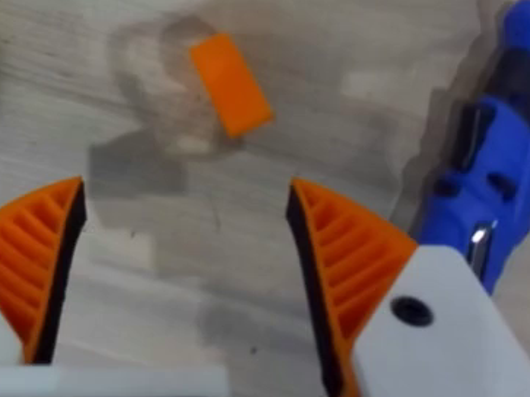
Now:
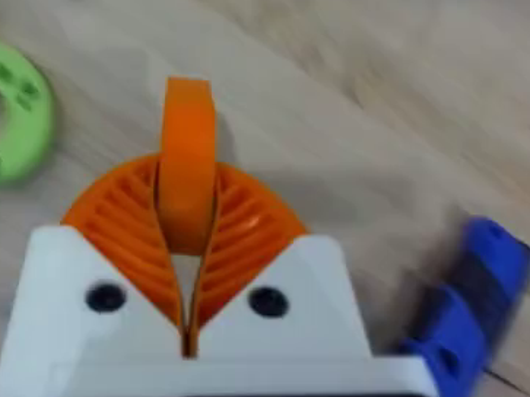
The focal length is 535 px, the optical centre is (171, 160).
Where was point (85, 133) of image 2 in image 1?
[14, 44]
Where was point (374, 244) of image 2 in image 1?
[393, 72]
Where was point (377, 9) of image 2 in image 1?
out of view
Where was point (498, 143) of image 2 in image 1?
out of view
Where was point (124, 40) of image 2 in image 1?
out of view
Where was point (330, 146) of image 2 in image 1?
out of view
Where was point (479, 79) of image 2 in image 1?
out of view
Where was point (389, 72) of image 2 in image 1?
out of view
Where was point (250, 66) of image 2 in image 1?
out of view
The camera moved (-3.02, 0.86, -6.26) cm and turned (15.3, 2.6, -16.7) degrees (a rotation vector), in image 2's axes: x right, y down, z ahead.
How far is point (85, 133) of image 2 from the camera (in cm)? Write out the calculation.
In image 1: (14, 44)
Lens distortion: small
Without the rotation = (14, 44) rotated by (-15.3, -2.6, 16.7) degrees = (12, 143)
Shift in x = 12 − 85 = -73 px
Pixels from centre = 12 − 171 = -159 px
Depth = (focal length × move right − pixels from centre × move ahead) / shift = (535 × (-3.02) − (-159) × (-6.26)) / (-73) = (-1615.7 − 995.34) / (-73) = -2611.04 / (-73) = 35.8 cm
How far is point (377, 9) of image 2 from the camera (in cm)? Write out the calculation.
In image 1: out of view, so can't triangulate
Depth by eye ≈ 36.7 cm
